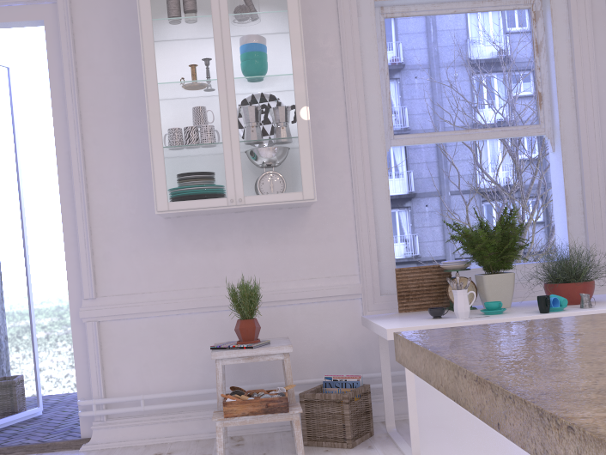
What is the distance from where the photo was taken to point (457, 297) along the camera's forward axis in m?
3.46

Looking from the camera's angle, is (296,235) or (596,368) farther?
(296,235)

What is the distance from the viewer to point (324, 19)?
4345mm

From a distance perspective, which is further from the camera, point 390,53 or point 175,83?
point 390,53

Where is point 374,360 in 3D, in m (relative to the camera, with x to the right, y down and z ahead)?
(0.41, 0.76, 4.29)

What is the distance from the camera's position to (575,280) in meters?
3.63

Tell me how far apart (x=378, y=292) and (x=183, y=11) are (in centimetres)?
183

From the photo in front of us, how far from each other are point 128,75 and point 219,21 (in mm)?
678

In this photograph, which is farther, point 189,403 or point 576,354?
point 189,403

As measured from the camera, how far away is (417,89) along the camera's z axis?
4.52m

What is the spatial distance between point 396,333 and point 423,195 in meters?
6.69

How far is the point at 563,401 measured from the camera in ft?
1.97

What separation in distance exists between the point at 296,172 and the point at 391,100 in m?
0.94

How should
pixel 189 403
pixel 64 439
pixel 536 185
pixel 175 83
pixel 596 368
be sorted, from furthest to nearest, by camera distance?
pixel 536 185 → pixel 64 439 → pixel 189 403 → pixel 175 83 → pixel 596 368

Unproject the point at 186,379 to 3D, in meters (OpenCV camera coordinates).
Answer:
(-0.65, 0.85, 4.21)

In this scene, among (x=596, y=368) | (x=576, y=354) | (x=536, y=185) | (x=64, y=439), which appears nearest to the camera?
(x=596, y=368)

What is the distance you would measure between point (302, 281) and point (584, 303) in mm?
1522

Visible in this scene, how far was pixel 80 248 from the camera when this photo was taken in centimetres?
417

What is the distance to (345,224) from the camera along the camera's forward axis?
14.1 ft

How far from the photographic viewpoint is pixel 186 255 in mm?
4237

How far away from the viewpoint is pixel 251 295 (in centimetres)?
375

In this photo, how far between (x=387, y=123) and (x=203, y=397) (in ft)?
6.22

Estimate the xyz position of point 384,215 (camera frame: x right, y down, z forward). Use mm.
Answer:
(468, -70, 4361)
